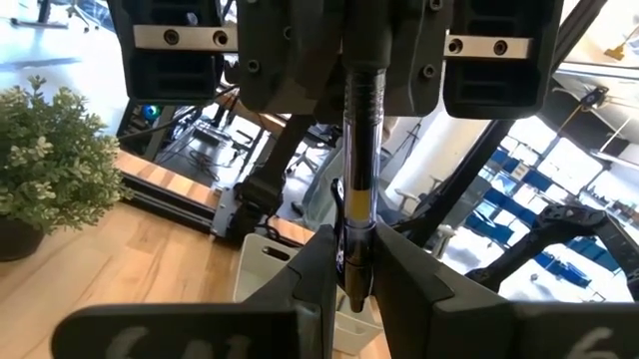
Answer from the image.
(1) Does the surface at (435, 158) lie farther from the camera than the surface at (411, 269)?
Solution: yes
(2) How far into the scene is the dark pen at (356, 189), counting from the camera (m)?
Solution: 0.09 metres
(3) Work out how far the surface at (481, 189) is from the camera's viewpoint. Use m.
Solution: 3.84 metres
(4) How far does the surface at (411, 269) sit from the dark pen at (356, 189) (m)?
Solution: 0.03 metres
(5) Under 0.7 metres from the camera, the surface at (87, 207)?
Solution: yes
